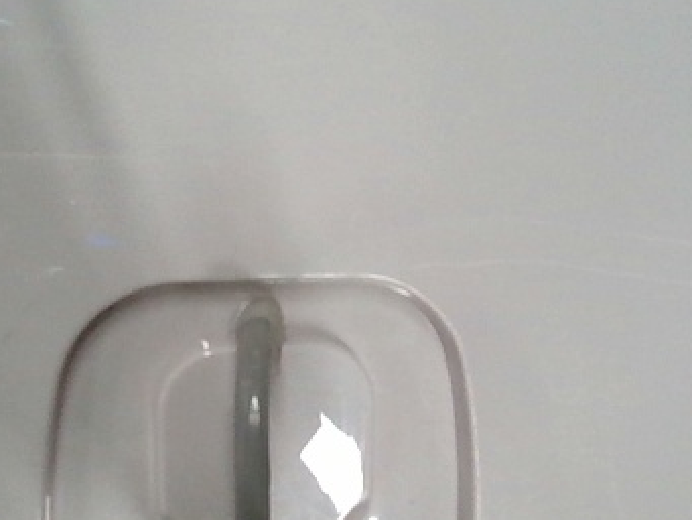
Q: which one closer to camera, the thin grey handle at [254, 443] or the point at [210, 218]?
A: thin grey handle at [254, 443]
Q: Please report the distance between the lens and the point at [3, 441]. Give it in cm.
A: 17.9
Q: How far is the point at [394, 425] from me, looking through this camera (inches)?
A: 7.8
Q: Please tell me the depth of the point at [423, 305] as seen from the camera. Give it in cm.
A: 19.7
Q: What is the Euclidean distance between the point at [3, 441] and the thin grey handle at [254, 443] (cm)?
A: 7.2
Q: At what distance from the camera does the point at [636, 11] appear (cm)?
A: 19.2
